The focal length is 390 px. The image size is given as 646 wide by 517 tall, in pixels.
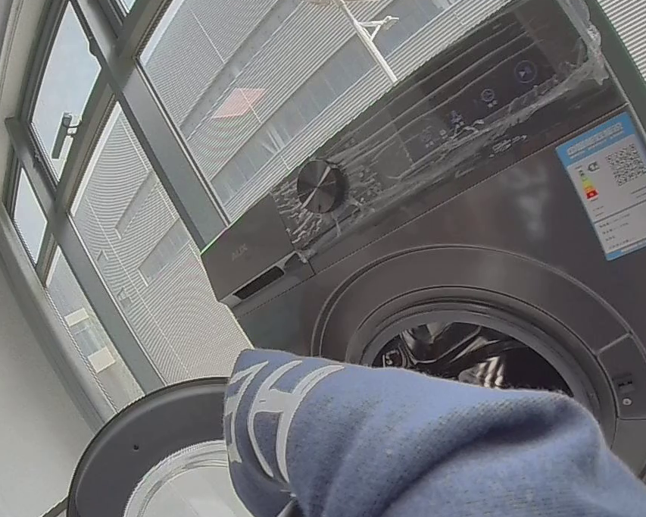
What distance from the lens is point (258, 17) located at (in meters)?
1.317

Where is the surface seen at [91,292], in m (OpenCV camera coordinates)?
(-1.648, 0.222, 2.577)

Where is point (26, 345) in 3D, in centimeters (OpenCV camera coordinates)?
(-292.4, 79.4, 329.1)

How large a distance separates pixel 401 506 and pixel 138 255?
249.5 cm

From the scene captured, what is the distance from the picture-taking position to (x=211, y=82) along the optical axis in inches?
60.53

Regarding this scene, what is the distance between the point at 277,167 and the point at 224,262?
0.968 m

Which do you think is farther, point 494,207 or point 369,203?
point 369,203

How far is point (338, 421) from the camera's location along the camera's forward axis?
0.079 m

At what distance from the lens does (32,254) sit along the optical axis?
10.743ft

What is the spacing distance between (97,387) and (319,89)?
3194mm

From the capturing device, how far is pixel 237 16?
136.1 centimetres

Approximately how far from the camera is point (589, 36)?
24.8 centimetres

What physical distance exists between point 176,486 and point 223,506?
0.068 metres

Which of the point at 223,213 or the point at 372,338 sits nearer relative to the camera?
the point at 372,338

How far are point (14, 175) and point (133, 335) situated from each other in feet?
6.201

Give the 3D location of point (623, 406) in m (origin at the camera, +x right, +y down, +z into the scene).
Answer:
(0.312, 0.150, 0.325)

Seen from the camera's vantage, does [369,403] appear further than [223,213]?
No

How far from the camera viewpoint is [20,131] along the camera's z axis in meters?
2.590

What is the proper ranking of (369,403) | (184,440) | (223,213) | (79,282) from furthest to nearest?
(79,282) > (223,213) > (184,440) > (369,403)

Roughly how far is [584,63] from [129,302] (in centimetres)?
280.5

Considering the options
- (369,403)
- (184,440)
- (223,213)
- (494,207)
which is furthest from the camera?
(223,213)

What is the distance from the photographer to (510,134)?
1.011 ft

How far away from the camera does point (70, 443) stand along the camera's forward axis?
318.2 cm
